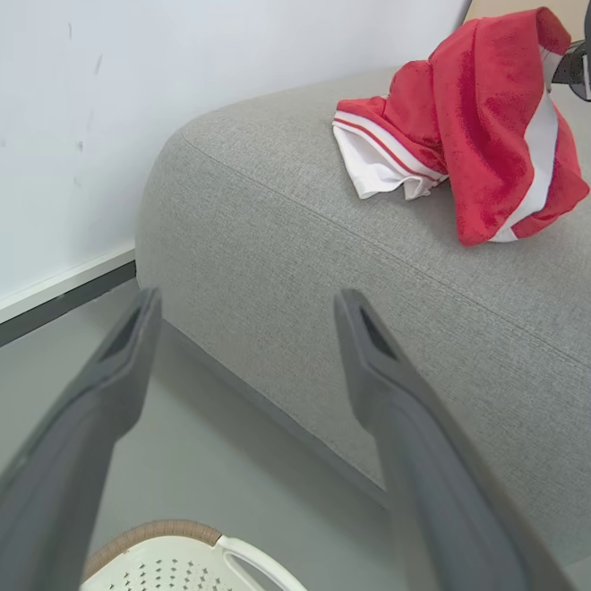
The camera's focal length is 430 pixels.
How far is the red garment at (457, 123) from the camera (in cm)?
35.7
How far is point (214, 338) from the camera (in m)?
0.478
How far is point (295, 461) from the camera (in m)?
0.544
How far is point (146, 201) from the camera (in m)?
0.479
